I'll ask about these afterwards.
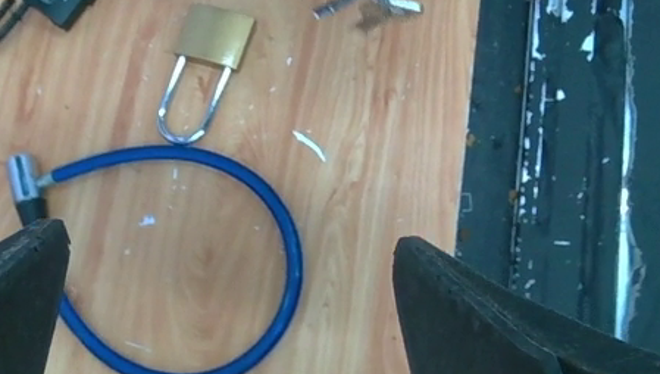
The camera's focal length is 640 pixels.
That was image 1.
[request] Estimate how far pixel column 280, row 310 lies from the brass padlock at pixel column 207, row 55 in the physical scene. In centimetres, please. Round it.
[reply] 20
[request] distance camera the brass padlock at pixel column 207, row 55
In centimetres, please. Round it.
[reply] 49
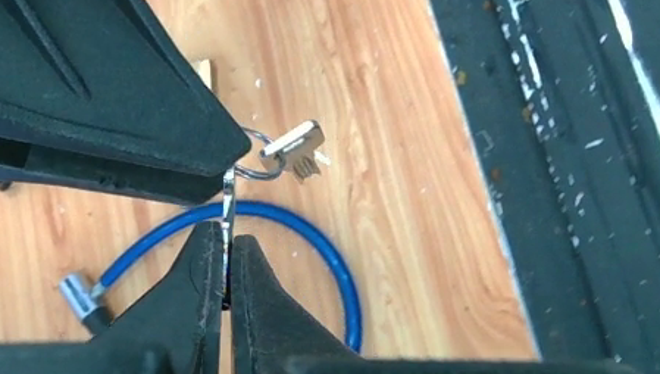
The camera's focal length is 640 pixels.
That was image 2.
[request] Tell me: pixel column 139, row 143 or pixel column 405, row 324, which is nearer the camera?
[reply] pixel column 139, row 143
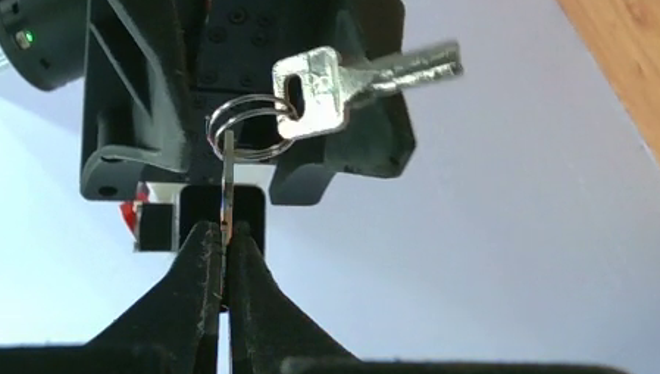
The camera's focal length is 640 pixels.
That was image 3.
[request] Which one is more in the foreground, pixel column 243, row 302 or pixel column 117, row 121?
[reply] pixel column 243, row 302
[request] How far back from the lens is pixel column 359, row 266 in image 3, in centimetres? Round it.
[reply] 81
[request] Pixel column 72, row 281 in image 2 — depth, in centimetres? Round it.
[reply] 51
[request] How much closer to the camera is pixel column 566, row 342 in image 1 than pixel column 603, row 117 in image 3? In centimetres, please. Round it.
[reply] 73
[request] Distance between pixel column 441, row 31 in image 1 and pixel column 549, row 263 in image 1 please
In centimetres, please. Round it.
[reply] 18
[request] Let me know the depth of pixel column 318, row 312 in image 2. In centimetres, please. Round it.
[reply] 46
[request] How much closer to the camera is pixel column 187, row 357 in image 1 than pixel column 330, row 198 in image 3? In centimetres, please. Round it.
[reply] 39
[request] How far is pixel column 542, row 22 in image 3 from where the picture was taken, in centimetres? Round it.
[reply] 87
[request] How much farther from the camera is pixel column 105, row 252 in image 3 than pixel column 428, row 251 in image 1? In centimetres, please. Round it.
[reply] 74
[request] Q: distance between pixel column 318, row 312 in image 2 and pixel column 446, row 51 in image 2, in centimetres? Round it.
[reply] 20
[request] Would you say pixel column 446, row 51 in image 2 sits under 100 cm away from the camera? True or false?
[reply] true
